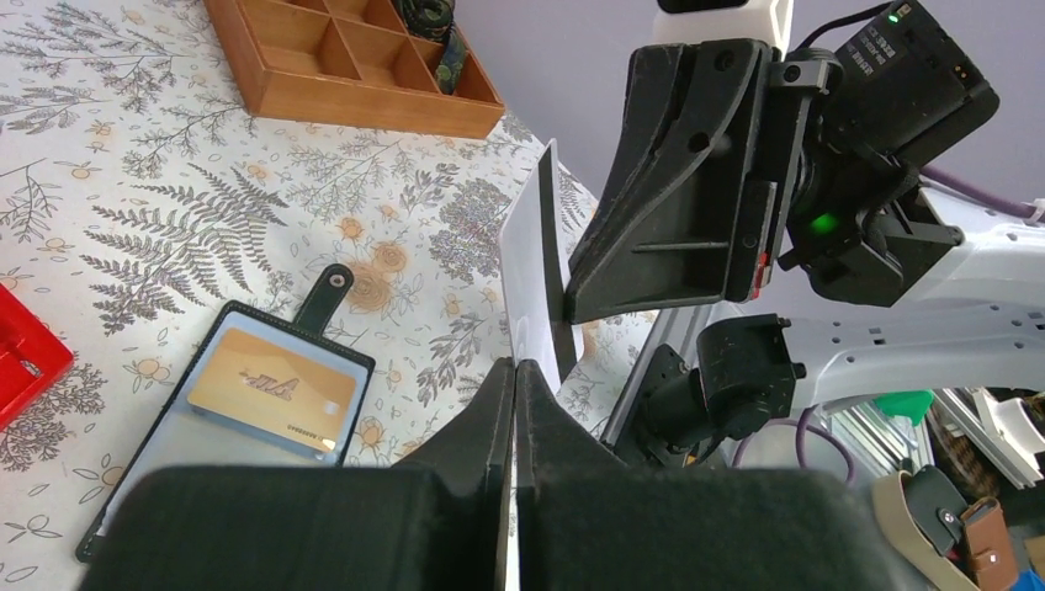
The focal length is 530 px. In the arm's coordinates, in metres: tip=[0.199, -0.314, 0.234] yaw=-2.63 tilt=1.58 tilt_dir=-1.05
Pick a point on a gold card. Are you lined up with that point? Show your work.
Gold card: pixel (263, 384)
Where the gripper would land if lowered vertically: (293, 553)
Offset right in the picture: about -0.047 m
Offset up in the picture: about 0.085 m
Picture right, in the arm's axes = (cos(yaw), sin(yaw)) = (cos(-2.63), sin(-2.63)) = (-0.872, -0.490)
Picture up, in the arm's axes = (-sin(yaw), cos(yaw)) = (0.490, -0.872)
Move = offset right * picture right + offset up * picture up = -0.047 * (-0.872, -0.490) + 0.085 * (0.490, -0.872) = (0.083, -0.051) m
New position = tip + move = (0.199, -0.314) + (0.083, -0.051) = (0.282, -0.365) m
Length of the move = sqrt(0.083^2 + (-0.051)^2) = 0.097 m
Lined up (within 0.02 m)? 0.097 >= 0.02, so no
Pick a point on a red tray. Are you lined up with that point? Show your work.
Red tray: pixel (33, 353)
Where the gripper would land if lowered vertically: (293, 553)
Offset right in the picture: about -0.143 m
Offset up in the picture: about 0.053 m
Picture right, in the arm's axes = (cos(yaw), sin(yaw)) = (cos(-2.63), sin(-2.63)) = (-0.872, -0.490)
Picture up, in the arm's axes = (-sin(yaw), cos(yaw)) = (0.490, -0.872)
Move = offset right * picture right + offset up * picture up = -0.143 * (-0.872, -0.490) + 0.053 * (0.490, -0.872) = (0.151, 0.024) m
New position = tip + move = (0.199, -0.314) + (0.151, 0.024) = (0.350, -0.290) m
Length of the move = sqrt(0.151^2 + 0.024^2) = 0.153 m
Lined up (within 0.02 m)? 0.153 >= 0.02, so no
